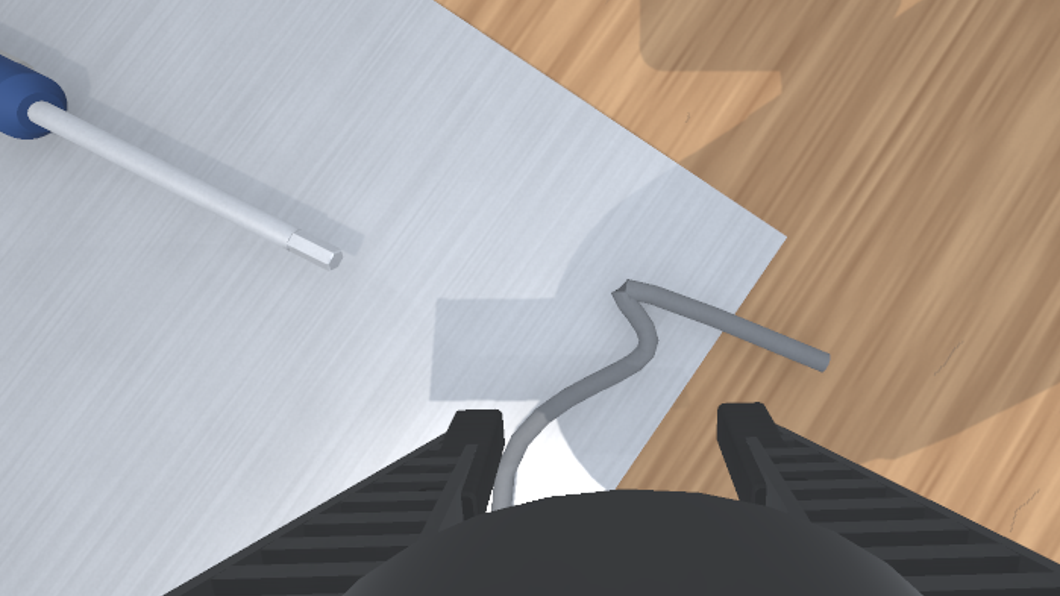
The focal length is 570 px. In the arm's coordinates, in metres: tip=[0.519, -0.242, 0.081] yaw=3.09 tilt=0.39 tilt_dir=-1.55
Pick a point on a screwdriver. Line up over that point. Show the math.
Screwdriver: pixel (41, 109)
Where the gripper would land: (611, 415)
Error right in the picture ≈ -0.123 m
Error up in the picture ≈ 0.070 m
Picture right, in the arm's axes = (cos(yaw), sin(yaw)) = (cos(3.09), sin(3.09)) = (-0.999, 0.052)
Picture up, in the arm's axes = (-sin(yaw), cos(yaw)) = (-0.052, -0.999)
Move = error right × picture right + error up × picture up = -0.123 × (-0.999, 0.052) + 0.070 × (-0.052, -0.999) = (0.119, -0.076) m
New position = tip + move = (0.519, -0.242) + (0.119, -0.076) = (0.638, -0.318) m
Length of the move = √(0.119² + (-0.076)²) = 0.141 m
Lined up before moving (within 0.02 m)? 0.141 ≥ 0.02, so no
